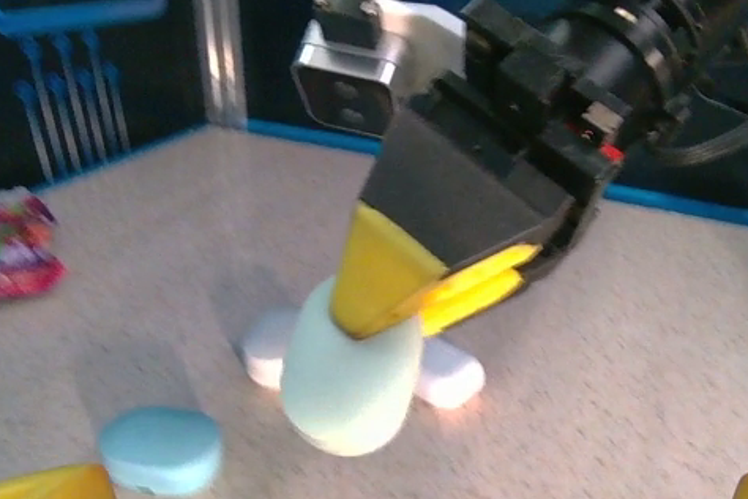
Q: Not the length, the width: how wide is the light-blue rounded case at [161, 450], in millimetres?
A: It's about 57 millimetres across.
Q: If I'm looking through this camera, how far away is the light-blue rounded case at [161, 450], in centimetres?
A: 29.0 centimetres from the camera.
